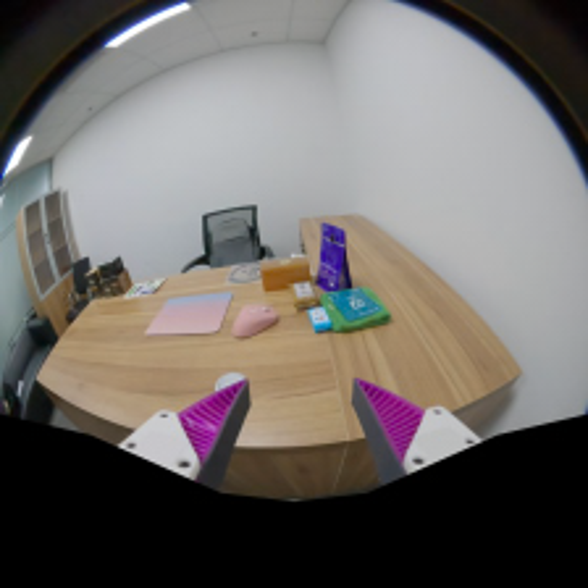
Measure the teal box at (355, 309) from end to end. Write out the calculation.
True size: about 14.9 cm
Edges: (327, 313), (385, 305)
Size in the image = sqrt((385 - 327)^2 + (313 - 305)^2) = 59 px
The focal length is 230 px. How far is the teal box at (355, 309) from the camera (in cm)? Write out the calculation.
Distance from the camera = focal length * true size / size in the image = 230 * 14.9 / 59 = 58.1 cm
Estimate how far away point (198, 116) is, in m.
1.450
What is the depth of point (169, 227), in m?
1.956
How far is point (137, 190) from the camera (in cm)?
173.2
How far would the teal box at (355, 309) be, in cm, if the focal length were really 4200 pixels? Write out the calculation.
Distance from the camera = focal length * true size / size in the image = 4200 * 14.9 / 59 = 1060.7 cm
